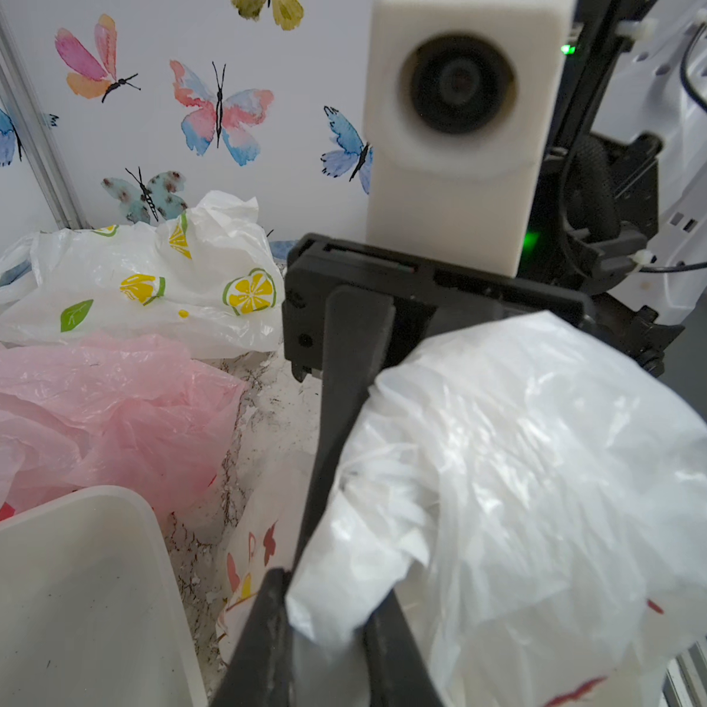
> From fingertips to the pink bag @ (x=29, y=423), what's the distance? Tell me briefly.
The gap between the jaw tips and the pink bag @ (x=29, y=423) is about 27.1 centimeters.
> Horizontal alignment with the lemon-print bag @ (x=186, y=281) requires moving which way, left or right? Tell me briefly.
Aligning the TCP with the lemon-print bag @ (x=186, y=281) requires a shift to the left.
> What's the along-axis gap between the gripper tips and the lemon-print bag @ (x=186, y=281)? Tell me briefly.
The approach-axis offset between the TCP and the lemon-print bag @ (x=186, y=281) is 40.9 centimeters.
